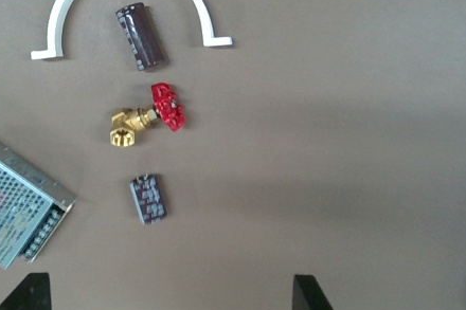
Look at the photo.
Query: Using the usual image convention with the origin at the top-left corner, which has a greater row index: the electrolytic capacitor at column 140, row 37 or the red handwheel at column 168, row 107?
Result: The red handwheel.
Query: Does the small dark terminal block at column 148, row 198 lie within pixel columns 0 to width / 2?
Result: Yes.
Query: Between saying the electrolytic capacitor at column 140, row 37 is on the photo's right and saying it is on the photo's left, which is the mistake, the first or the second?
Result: The first.
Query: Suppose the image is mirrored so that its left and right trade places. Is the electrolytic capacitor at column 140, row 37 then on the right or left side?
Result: Right.
